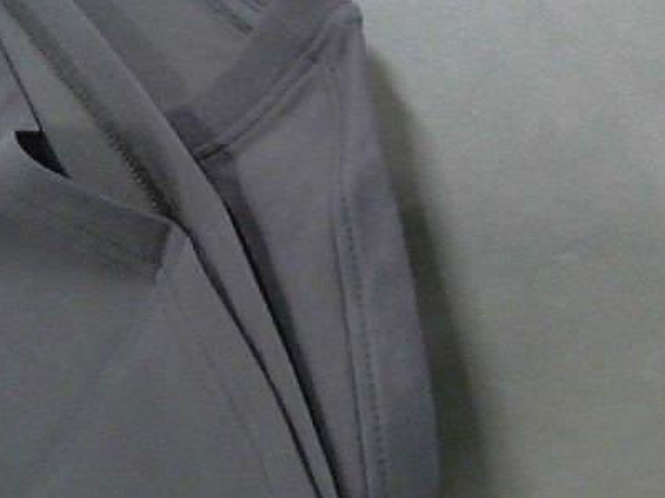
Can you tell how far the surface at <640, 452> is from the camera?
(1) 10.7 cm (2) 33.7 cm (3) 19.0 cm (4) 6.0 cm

3

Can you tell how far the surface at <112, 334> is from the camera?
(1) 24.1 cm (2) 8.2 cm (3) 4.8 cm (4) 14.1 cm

1

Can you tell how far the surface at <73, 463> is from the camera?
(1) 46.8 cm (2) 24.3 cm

2

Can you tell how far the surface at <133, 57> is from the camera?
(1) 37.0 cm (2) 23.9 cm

2

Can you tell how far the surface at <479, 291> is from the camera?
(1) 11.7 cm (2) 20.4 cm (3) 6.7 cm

2

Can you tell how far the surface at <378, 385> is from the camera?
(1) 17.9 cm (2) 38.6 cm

1

